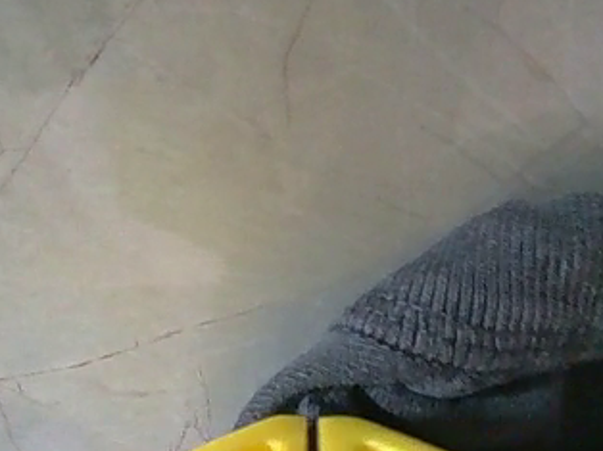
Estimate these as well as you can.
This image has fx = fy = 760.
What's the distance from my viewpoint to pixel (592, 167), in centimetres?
9.5 centimetres
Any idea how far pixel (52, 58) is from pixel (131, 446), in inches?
2.8 inches
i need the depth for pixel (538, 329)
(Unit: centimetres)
8.9 centimetres
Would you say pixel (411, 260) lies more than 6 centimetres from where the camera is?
Yes
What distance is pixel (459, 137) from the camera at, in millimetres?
89 millimetres
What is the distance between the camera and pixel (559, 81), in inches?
3.4 inches
